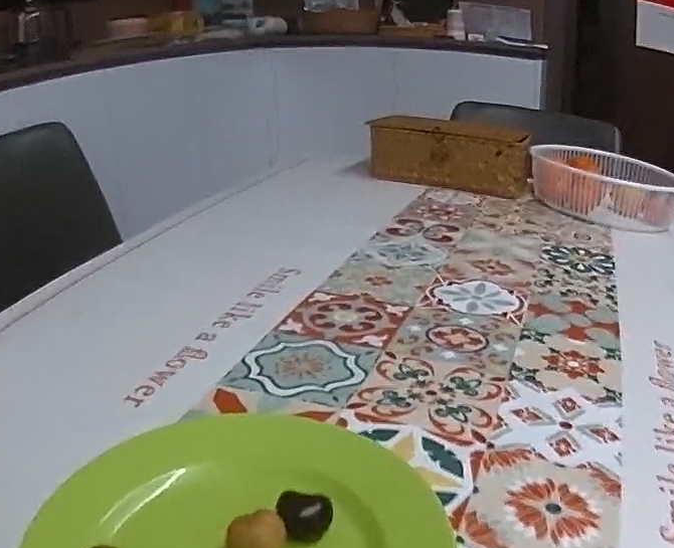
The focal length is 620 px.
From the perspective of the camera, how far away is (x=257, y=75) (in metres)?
1.986

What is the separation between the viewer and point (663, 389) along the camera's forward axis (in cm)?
45.3

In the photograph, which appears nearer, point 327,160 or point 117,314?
point 117,314

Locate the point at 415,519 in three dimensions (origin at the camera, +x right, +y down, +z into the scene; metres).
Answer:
(0.042, 0.122, 0.294)

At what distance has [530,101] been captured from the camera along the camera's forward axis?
5.962 feet

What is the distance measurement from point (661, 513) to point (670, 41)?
2.184 metres

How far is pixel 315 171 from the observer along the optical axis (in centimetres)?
110.5

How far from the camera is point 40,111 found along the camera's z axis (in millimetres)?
1181

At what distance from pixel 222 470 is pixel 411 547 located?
123 millimetres

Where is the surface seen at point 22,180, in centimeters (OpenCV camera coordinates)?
(-57.6, -20.9, 106.6)

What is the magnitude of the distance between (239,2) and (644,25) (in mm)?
1486

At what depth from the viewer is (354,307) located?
57.4cm

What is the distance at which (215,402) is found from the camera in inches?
16.76

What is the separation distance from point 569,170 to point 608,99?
1510 mm

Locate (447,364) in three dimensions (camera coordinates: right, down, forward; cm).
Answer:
(8.6, 6.8, 47.7)

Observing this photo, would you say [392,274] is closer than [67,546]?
No

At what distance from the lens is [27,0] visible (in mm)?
1521

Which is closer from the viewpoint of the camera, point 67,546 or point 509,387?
point 67,546

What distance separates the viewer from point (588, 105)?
2148 mm

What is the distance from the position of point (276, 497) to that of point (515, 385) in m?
0.214

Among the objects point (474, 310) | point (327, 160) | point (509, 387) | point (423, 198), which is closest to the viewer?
point (509, 387)

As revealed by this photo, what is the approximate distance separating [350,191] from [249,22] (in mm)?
1441

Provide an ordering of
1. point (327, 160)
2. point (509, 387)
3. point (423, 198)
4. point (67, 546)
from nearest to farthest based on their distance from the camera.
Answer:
point (67, 546) → point (509, 387) → point (423, 198) → point (327, 160)
